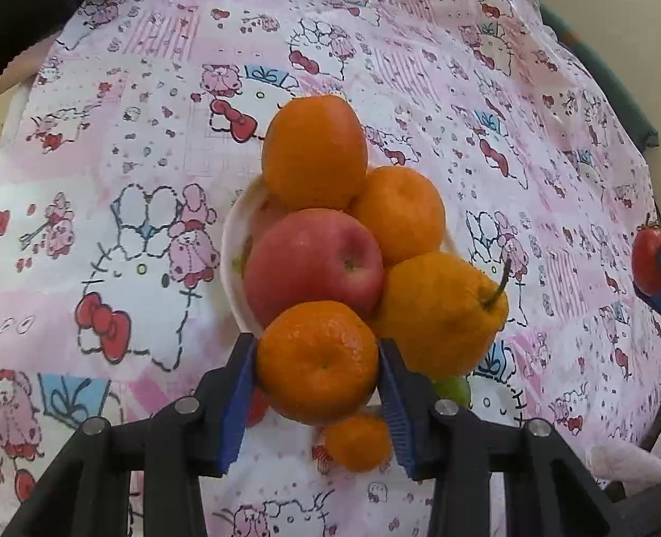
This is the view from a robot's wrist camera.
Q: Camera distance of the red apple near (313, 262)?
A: ~166 mm
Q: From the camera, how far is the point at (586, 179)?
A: ~506 mm
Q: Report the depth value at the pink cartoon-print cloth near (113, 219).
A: ~194 mm
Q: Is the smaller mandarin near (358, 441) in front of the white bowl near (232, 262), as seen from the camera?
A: yep
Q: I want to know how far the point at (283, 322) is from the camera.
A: ~109 mm
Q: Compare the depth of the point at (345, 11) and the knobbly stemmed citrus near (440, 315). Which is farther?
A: the point at (345, 11)
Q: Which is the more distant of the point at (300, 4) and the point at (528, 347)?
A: the point at (300, 4)
